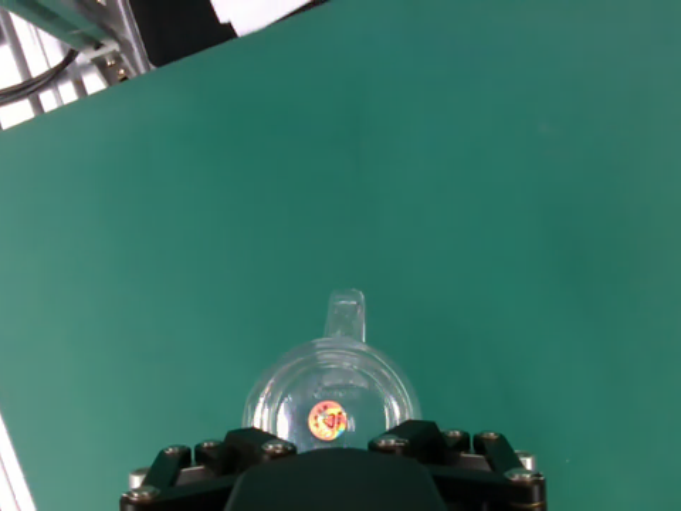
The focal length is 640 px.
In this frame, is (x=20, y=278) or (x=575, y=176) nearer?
(x=575, y=176)

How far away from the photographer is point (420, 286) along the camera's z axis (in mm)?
526

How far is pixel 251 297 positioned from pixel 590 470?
0.313 metres

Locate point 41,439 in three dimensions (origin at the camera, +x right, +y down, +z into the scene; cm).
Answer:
(-25.9, 16.0, 55.6)

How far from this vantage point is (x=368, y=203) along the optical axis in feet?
1.722

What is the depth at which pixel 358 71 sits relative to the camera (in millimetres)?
520

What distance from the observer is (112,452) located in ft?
1.810

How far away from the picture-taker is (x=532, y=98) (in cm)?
51.0

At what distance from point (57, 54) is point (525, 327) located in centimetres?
44.9

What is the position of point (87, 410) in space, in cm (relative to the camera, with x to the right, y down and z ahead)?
(-21.8, 13.4, 55.2)

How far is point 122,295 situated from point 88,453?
0.141 meters

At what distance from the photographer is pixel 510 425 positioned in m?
0.527

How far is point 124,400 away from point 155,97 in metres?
0.258

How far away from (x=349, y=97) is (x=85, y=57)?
0.224 m

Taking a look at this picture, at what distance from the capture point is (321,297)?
532 mm

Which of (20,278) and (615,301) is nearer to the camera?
(615,301)

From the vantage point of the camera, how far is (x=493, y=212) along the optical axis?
51.8 cm

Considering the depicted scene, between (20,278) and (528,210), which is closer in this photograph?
(528,210)

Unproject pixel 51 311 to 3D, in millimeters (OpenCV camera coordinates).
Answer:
(-248, 48, 550)

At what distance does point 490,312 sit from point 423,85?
0.628 ft

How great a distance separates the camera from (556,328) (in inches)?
20.45
